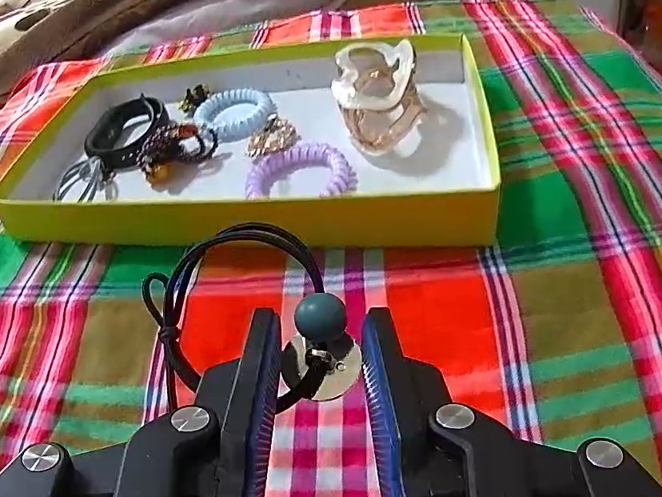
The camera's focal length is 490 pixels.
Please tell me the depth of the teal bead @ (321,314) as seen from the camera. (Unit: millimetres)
115
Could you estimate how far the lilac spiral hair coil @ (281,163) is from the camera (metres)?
0.262
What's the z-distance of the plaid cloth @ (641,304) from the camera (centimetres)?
16.7
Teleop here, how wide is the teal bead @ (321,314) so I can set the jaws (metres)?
0.012
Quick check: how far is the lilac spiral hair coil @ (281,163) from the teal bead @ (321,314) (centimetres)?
15.6
